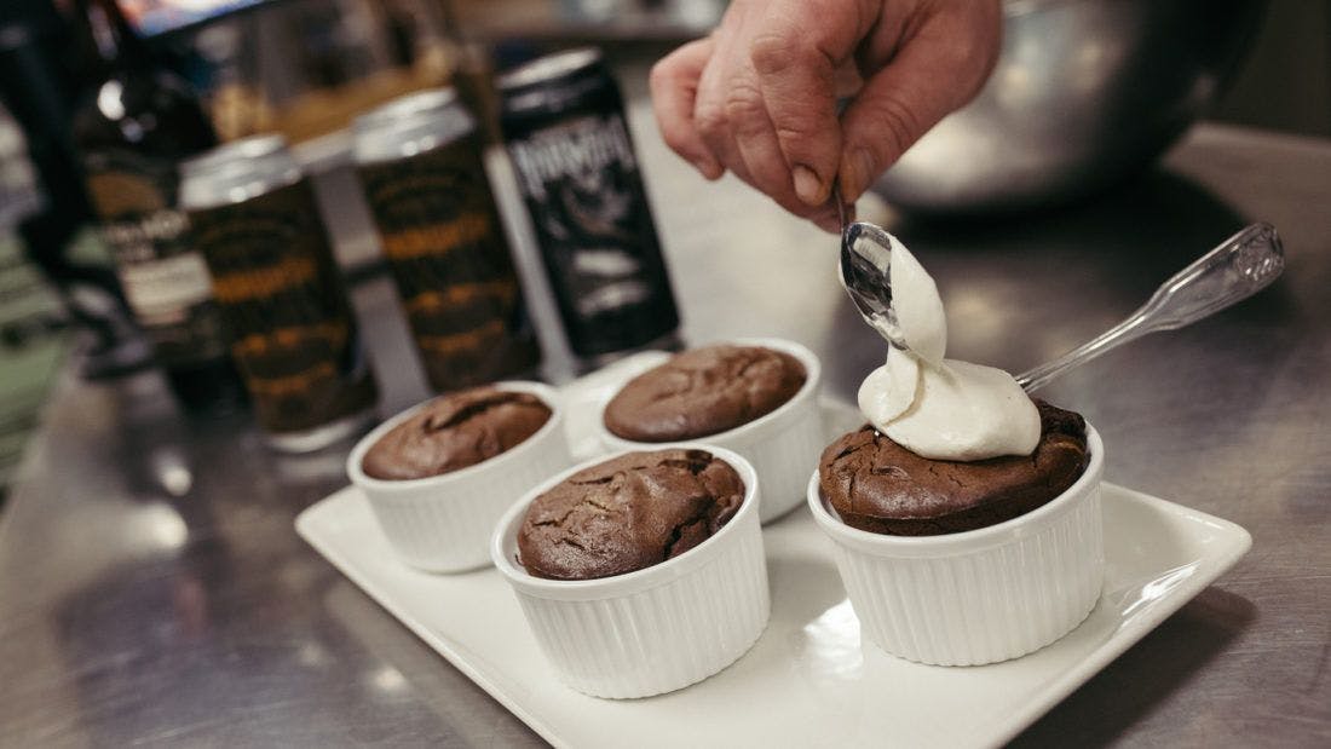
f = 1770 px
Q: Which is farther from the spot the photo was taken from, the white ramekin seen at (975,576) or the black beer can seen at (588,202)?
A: black beer can
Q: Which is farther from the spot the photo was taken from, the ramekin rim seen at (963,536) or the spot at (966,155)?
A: spot at (966,155)
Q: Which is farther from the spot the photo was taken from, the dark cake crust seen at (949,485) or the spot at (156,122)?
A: spot at (156,122)
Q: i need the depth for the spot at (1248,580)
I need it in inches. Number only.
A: 23.2
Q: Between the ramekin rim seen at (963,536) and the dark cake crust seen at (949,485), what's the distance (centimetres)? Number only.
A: 2.0
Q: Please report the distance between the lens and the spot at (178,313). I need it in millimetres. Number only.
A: 977
